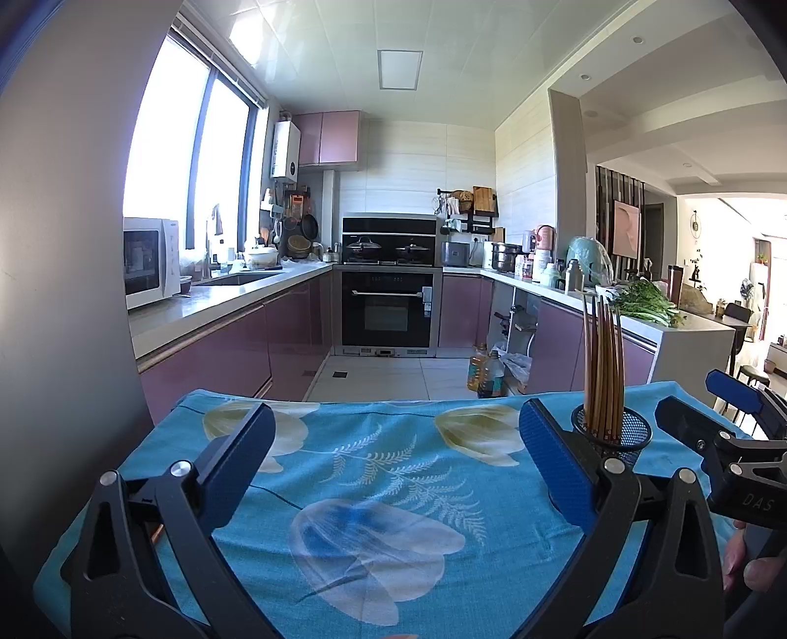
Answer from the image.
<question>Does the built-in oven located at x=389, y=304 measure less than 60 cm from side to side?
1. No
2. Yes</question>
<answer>1</answer>
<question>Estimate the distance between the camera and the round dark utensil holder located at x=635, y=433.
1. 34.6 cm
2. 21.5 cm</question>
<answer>2</answer>
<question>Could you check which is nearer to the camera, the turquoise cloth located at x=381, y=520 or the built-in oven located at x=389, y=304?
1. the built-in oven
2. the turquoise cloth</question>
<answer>2</answer>
